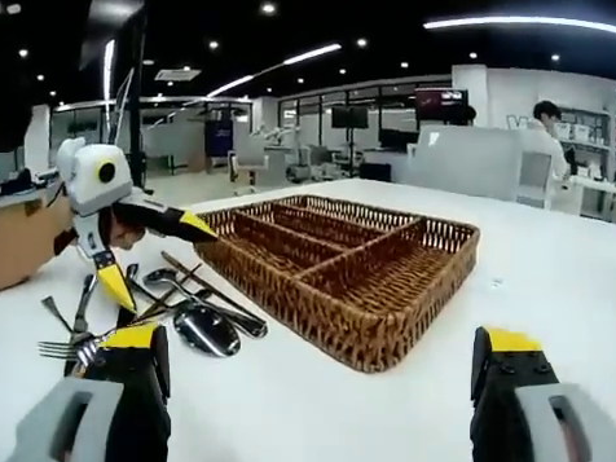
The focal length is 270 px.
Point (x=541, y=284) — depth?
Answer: 25.7 centimeters
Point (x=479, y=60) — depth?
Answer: 341.5 centimeters
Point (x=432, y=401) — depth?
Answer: 14.5 centimeters
